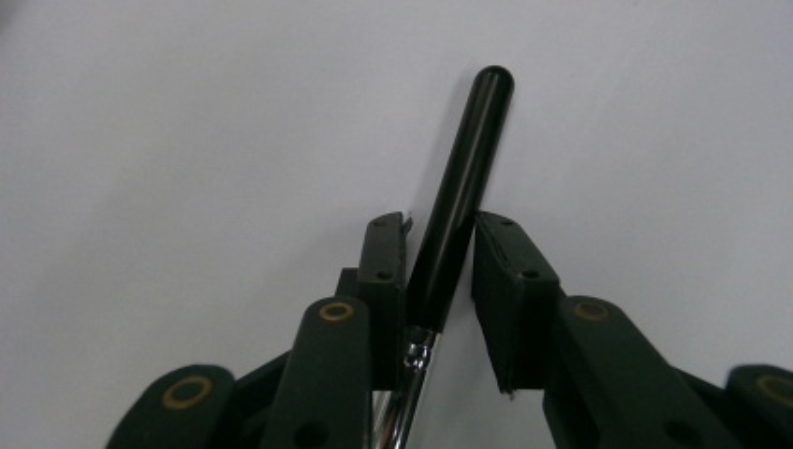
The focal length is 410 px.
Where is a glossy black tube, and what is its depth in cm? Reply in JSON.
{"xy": [447, 238], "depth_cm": 9.4}
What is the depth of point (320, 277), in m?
0.112
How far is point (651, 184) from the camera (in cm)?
11.6
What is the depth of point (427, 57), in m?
0.123
